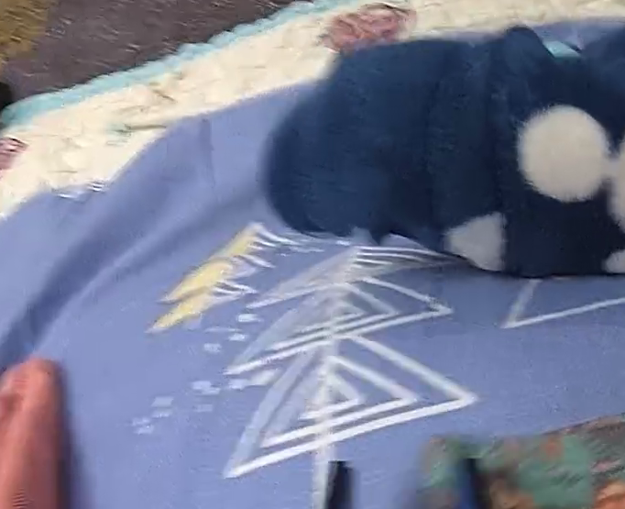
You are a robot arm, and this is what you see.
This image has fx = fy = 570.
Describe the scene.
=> A dark blue fuzzy item with white patches lies on a blue cloth printed with white and yellow line-drawn trees. Behind it is a cream, flowered fabric with a light teal edge. Part of a reddish-pink finger shows at the left, and a multicoloured patterned item shows at the lower right.
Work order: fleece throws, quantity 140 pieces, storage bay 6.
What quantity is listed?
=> 140 pieces
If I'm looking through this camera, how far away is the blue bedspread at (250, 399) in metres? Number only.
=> 0.209
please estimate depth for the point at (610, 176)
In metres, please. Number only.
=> 0.155
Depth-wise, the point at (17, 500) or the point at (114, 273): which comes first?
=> point at (17, 500)
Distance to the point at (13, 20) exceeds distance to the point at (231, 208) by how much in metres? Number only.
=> 0.457
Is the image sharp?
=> No, the image looks soft and blurred, especially around its edges.
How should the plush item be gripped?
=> Gently, around its soft body
